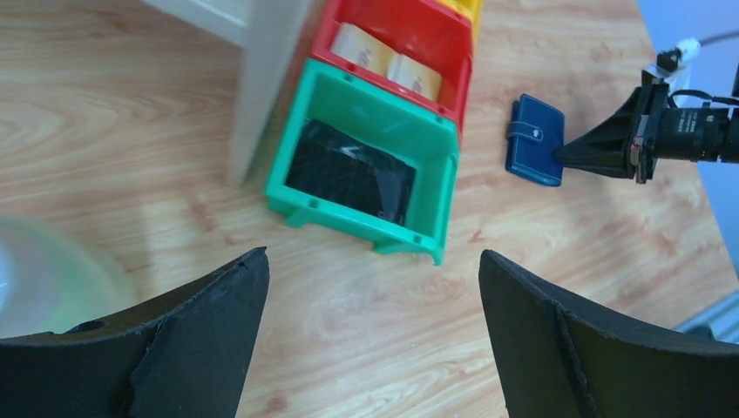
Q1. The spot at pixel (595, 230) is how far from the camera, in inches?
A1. 20.1in.

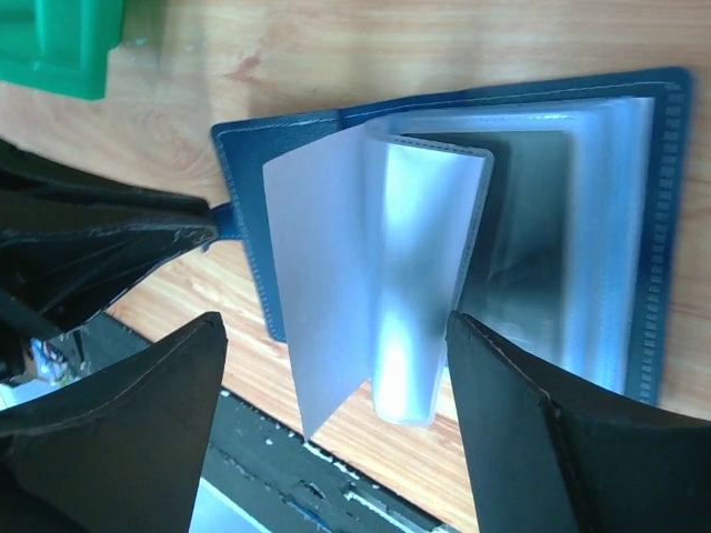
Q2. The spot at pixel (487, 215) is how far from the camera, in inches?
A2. 6.1in.

